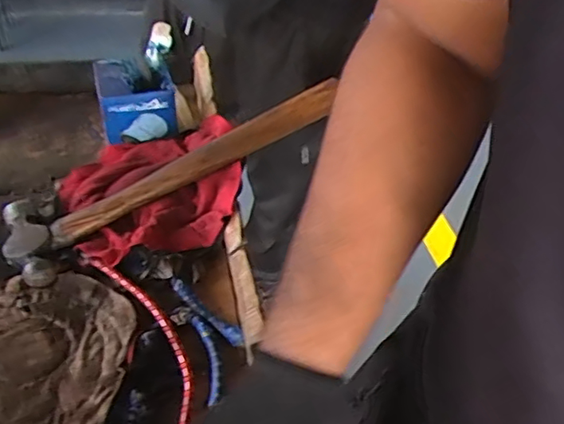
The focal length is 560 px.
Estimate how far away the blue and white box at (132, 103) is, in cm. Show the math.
Opposite edges: (97, 100), (175, 100)
Actual size ≈ 8.5 cm
Size in pixels = 175 - 97 = 78 px
Distance from the camera = focal length × actual size / size in pixels = 560 × 8.5 / 78 = 61.0 cm
